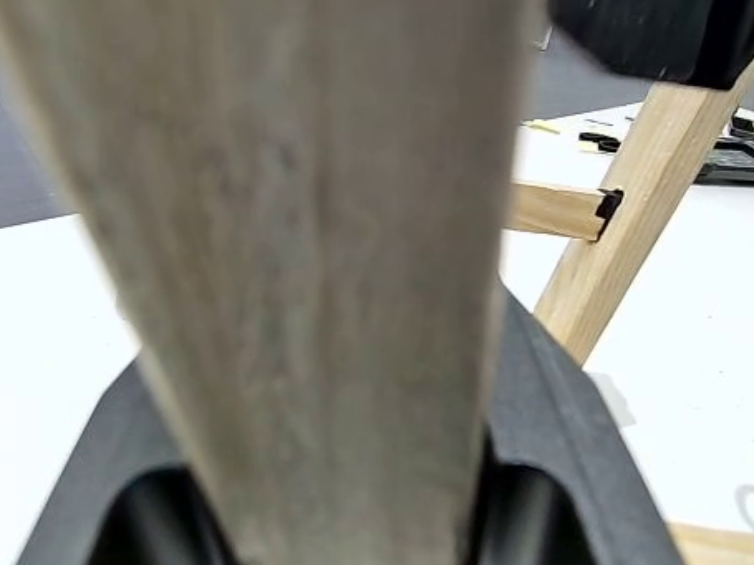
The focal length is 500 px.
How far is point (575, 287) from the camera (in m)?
0.20
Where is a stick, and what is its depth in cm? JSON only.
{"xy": [643, 158], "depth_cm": 19.3}
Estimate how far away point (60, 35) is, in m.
0.04
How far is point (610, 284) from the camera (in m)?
0.20
